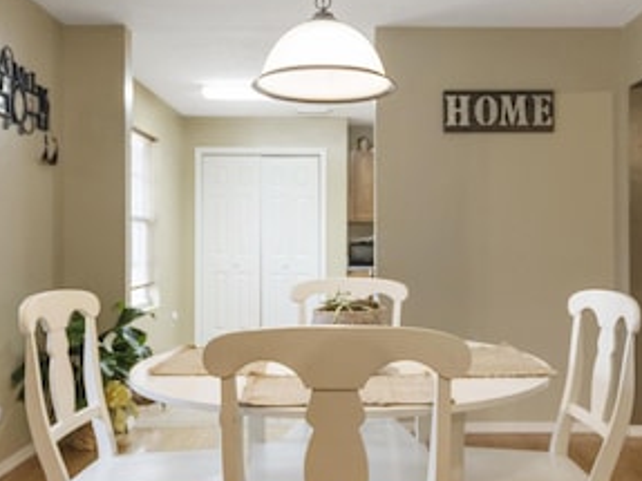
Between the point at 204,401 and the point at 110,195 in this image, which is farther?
the point at 110,195

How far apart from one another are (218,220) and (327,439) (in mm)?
6108

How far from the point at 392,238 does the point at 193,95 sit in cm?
272

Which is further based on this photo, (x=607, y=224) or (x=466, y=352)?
(x=607, y=224)

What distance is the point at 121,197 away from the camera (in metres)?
4.50

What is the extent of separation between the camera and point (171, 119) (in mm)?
6983

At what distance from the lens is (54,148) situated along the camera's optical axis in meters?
4.37

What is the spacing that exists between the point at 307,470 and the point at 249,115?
619cm

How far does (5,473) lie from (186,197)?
3.94 m

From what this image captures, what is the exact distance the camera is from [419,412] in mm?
1624

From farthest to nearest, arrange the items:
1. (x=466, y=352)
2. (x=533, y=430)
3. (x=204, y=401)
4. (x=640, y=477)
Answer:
(x=533, y=430) → (x=640, y=477) → (x=204, y=401) → (x=466, y=352)

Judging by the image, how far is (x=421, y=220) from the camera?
445 centimetres

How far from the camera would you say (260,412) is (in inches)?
65.1

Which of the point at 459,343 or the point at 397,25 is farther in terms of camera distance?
the point at 397,25

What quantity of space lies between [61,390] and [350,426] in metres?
1.12

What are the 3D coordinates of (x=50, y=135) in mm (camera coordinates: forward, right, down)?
(4324, -1459, -557)

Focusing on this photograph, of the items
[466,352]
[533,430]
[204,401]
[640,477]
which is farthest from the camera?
[533,430]

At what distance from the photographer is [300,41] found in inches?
85.7

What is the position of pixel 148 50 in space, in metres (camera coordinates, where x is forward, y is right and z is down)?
(5.10, -1.09, -1.20)

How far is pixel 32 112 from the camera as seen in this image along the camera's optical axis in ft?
13.4

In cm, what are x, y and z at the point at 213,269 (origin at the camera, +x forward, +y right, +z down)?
(729, -100, 29)

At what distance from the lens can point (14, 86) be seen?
3.85 m

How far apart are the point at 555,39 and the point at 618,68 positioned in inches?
15.8
